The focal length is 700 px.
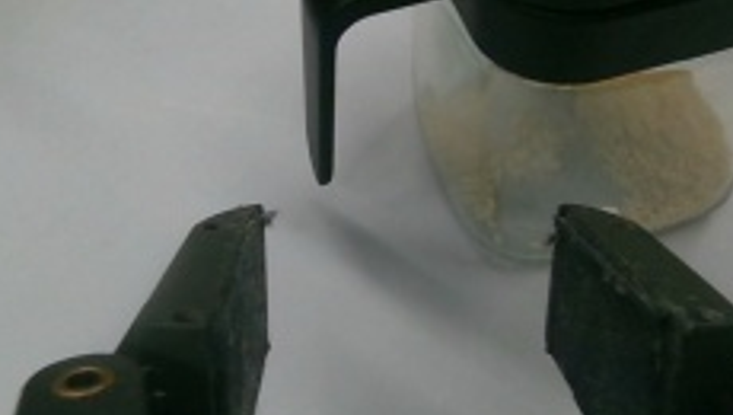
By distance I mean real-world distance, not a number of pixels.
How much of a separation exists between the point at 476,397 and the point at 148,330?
0.335 ft

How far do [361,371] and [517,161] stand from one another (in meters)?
0.072

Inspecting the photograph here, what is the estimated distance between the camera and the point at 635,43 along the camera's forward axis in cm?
11.6

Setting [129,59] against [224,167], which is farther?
[129,59]

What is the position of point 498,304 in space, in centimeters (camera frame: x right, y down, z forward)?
(3.2, 2.4, 16.9)

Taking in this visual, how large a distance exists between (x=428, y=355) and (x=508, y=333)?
0.020 m

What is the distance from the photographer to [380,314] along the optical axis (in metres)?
0.170

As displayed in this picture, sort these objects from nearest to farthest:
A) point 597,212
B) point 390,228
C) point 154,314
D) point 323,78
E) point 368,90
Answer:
point 154,314 → point 597,212 → point 323,78 → point 390,228 → point 368,90

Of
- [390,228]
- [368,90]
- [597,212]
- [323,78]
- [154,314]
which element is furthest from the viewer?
[368,90]

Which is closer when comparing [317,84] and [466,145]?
[317,84]

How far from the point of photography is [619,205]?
0.595 ft

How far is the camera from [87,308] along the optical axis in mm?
178

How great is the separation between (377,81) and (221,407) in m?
0.156

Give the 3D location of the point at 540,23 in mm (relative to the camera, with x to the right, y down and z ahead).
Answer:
(28, -29, 112)

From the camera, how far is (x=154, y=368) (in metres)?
0.071

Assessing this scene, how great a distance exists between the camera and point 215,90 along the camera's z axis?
0.219 meters

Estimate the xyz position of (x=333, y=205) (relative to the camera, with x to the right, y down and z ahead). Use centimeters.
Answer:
(-0.9, 0.0, 19.0)

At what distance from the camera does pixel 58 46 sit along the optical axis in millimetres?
238

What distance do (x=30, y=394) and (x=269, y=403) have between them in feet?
0.325

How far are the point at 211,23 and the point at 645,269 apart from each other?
0.190m

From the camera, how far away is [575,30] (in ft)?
0.366

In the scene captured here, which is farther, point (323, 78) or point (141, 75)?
point (141, 75)

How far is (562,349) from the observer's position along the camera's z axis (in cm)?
10.1
